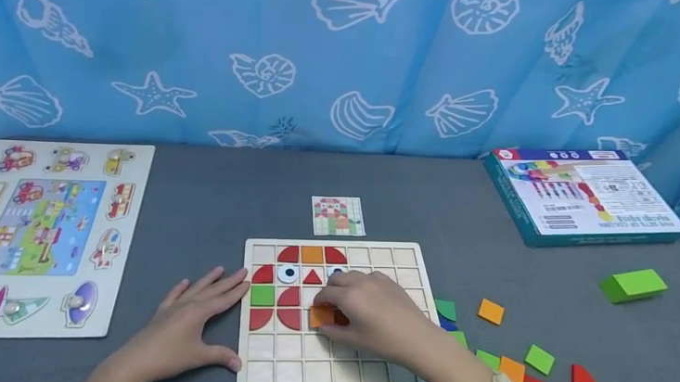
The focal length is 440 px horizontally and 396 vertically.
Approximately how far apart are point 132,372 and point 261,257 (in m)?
0.20

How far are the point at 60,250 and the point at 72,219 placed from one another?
0.05 meters

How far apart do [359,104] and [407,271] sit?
0.833 feet

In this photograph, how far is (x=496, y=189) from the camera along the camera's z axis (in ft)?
2.22

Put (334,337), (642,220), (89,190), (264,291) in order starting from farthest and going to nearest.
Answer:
(642,220) > (89,190) > (264,291) > (334,337)

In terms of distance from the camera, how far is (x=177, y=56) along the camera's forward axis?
524 millimetres

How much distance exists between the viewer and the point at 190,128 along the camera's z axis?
63.3 cm

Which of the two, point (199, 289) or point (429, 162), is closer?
point (199, 289)

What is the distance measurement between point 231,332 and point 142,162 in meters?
0.30

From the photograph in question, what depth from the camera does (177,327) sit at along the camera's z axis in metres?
0.42

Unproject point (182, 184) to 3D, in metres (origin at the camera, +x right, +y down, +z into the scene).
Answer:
(-0.222, -0.010, 0.601)

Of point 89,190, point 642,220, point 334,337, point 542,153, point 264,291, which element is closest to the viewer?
point 334,337

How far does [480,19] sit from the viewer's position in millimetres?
517

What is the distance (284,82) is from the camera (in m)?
0.58

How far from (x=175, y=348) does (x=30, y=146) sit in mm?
415

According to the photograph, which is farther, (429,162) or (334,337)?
(429,162)

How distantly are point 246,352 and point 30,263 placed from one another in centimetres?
27.8

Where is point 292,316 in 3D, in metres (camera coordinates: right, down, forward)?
(-0.054, 0.155, 0.498)

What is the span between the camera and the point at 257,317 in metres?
0.49

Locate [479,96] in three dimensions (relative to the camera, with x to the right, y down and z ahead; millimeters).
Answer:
(188, -143, 611)

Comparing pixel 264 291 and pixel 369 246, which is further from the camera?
pixel 369 246

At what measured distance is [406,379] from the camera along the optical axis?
47.4cm

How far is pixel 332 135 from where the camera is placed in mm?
662
